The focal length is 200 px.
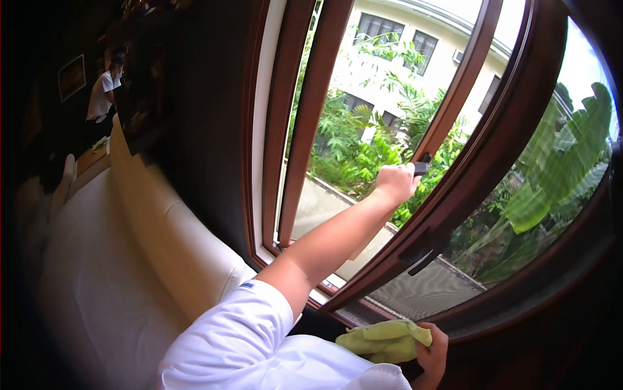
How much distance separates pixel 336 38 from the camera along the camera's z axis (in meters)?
0.29

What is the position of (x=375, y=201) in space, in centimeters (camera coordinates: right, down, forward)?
(10.2, 2.7, 36.5)

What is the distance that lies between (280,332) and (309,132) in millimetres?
384

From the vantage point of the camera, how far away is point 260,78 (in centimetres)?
32.6

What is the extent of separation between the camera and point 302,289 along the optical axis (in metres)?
0.26

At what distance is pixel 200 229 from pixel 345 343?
522 millimetres

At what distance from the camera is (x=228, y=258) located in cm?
44.9

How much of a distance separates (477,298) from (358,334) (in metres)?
0.35

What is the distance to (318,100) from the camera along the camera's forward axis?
0.39 m

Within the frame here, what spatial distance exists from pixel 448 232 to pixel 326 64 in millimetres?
387

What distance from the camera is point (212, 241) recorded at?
0.46 metres

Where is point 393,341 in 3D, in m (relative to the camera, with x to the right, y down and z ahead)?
(0.154, 0.330, 0.312)

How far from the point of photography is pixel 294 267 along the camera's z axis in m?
0.26

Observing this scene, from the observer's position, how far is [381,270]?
1.114ft

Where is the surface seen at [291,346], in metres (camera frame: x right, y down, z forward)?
(-0.042, 0.218, 0.207)

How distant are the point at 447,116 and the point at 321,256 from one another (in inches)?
15.72

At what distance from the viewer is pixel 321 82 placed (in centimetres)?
35.8
